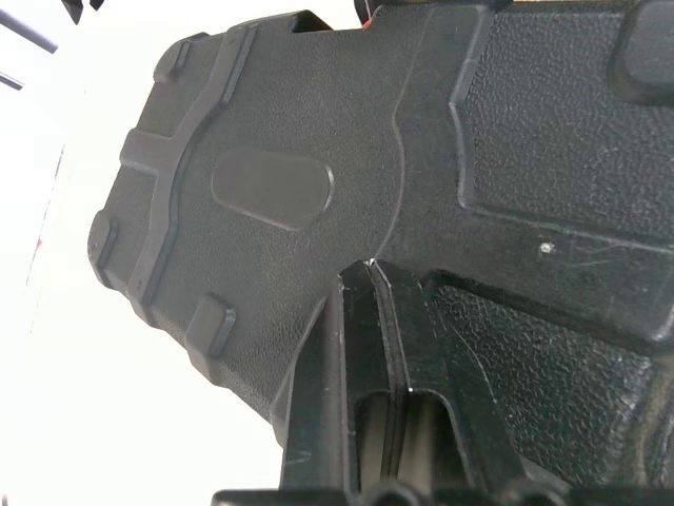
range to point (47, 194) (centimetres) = 36.0
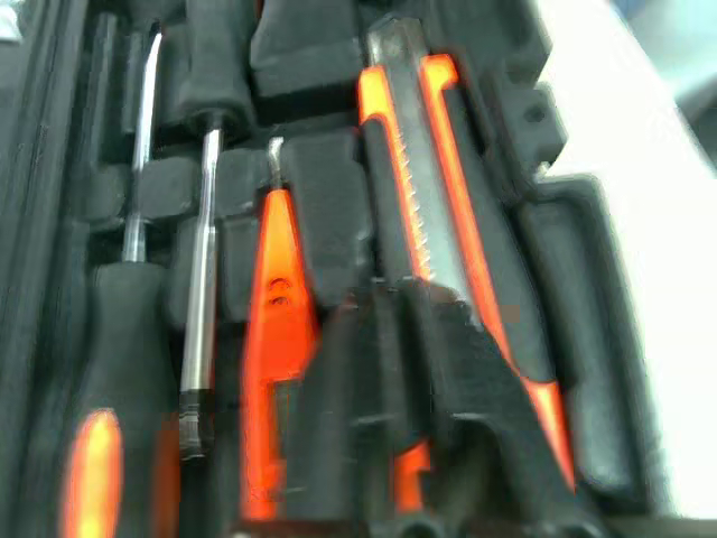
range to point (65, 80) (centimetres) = 13.7
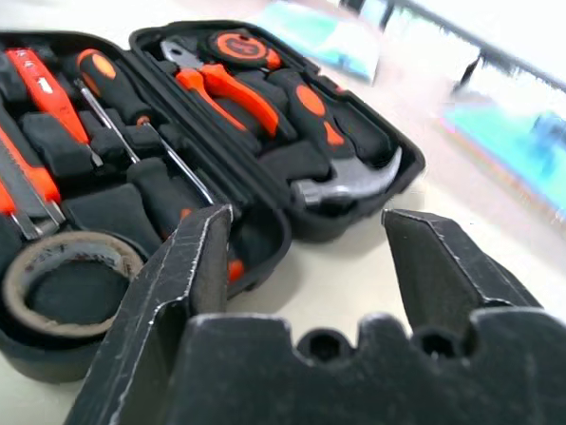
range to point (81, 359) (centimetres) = 13.8
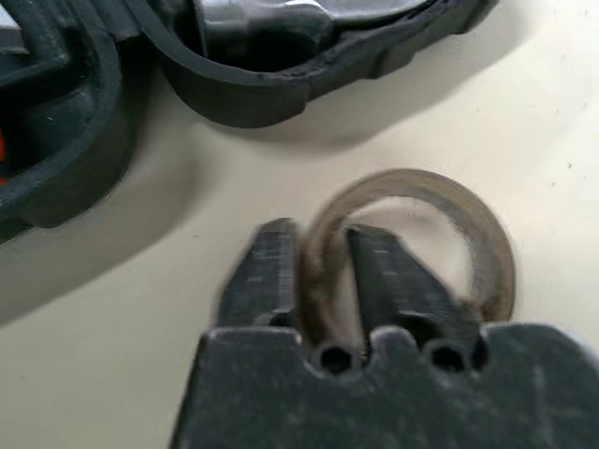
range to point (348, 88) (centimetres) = 12.1
